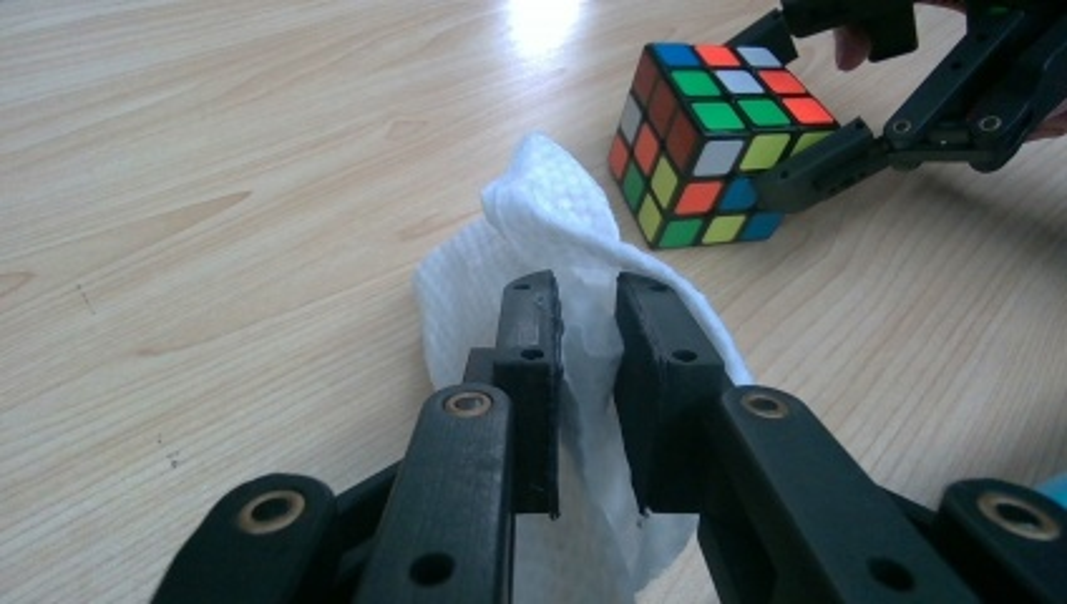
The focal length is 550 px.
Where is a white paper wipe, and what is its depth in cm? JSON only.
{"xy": [590, 557], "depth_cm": 9.4}
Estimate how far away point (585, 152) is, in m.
0.254
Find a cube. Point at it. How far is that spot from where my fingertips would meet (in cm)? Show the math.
Where the fingertips would meet: pixel (580, 338), depth ~ 11.4 cm
Cube: pixel (723, 114), depth ~ 18.3 cm
Ahead = object depth - fingertip depth = 18.3 - 11.4 = 6.9 cm
Right of the fingertips ~ 5.4 cm
Down from the fingertips ~ -7.1 cm
Straight-line distance = sqrt(ahead**2 + right**2 + down**2) = sqrt(6.9**2 + 5.4**2 + (-7.1)**2) = 11.3 cm
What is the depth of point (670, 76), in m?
0.193
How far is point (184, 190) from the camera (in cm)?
21.0
